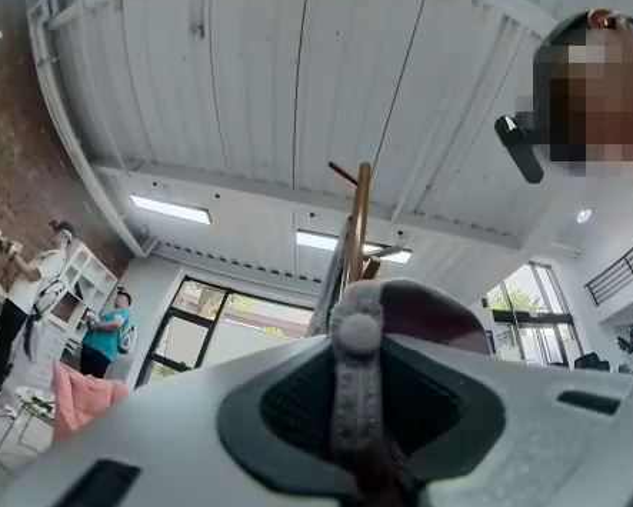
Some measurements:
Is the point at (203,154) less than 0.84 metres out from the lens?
No.
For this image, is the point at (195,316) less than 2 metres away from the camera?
No.
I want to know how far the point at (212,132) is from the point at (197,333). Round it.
3.1 metres.
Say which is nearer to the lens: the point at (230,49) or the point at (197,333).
The point at (230,49).
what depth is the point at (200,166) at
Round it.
2.2 metres.
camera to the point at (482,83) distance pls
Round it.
0.9 metres.
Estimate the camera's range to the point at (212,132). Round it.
1.8 metres.
